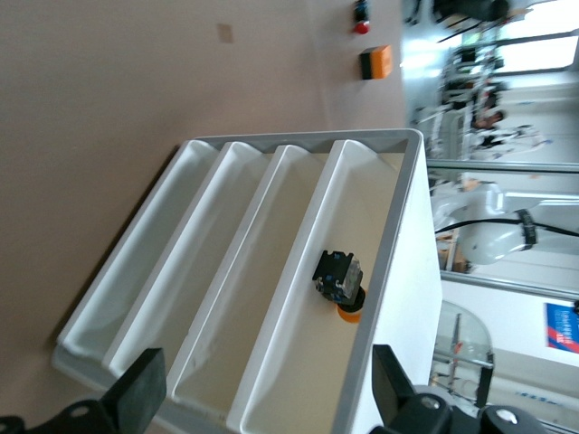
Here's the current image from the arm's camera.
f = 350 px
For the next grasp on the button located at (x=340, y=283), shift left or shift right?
right
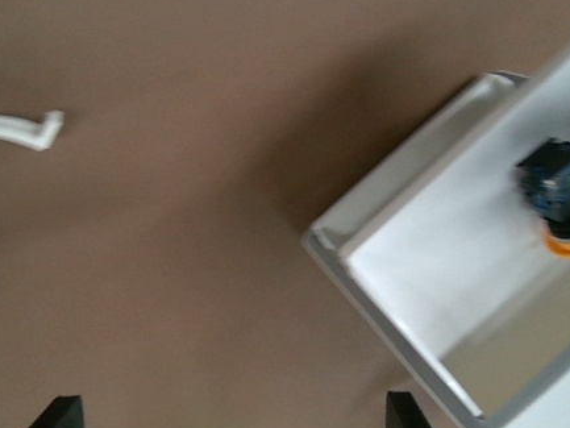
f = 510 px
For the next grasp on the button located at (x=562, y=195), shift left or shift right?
right
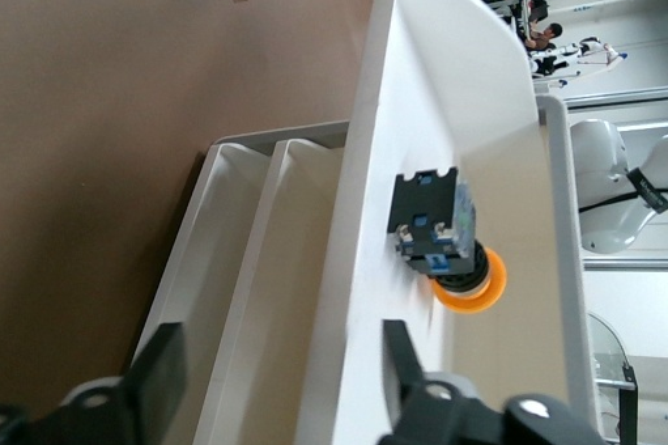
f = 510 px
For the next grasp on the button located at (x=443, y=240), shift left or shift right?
right
